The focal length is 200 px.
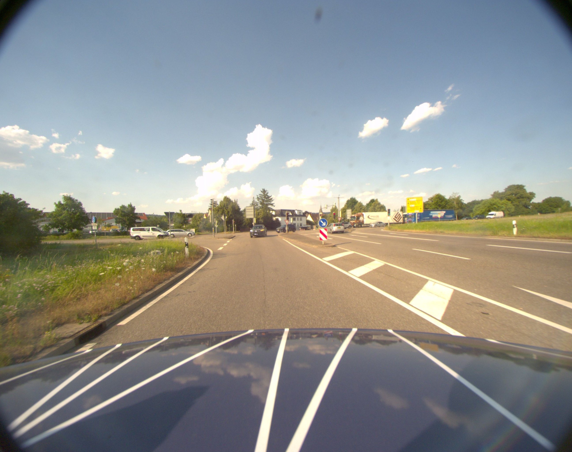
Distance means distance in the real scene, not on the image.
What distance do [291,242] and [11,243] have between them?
17.4m

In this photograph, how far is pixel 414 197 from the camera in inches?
1254

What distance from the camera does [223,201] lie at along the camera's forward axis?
5328cm

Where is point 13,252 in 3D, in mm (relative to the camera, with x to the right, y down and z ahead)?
(-16666, 1488, 12219)

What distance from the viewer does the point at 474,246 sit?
10.9 m

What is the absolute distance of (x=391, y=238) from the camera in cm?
1763

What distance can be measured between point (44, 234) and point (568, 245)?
1301 inches

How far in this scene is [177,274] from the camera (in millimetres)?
6856

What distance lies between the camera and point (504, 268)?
6.20 m

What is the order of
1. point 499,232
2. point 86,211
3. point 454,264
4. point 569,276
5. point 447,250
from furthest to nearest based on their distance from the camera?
point 86,211 → point 499,232 → point 447,250 → point 454,264 → point 569,276

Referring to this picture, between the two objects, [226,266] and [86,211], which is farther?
[86,211]

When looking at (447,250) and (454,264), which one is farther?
(447,250)

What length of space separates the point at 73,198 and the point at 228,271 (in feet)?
197

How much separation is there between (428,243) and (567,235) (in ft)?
20.4

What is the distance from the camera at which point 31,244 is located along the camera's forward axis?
13.8 m

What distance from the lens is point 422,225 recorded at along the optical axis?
27.6 metres

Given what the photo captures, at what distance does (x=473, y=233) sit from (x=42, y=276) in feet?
78.1

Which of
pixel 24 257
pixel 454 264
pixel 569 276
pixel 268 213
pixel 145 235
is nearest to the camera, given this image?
pixel 569 276

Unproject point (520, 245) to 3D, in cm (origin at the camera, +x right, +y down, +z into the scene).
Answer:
(1204, 91, 1038)

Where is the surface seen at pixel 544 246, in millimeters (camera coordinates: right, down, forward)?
(12450, 902, 9717)

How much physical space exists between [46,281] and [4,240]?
1226 cm

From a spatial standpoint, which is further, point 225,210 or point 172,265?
point 225,210

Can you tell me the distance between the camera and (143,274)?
589 centimetres
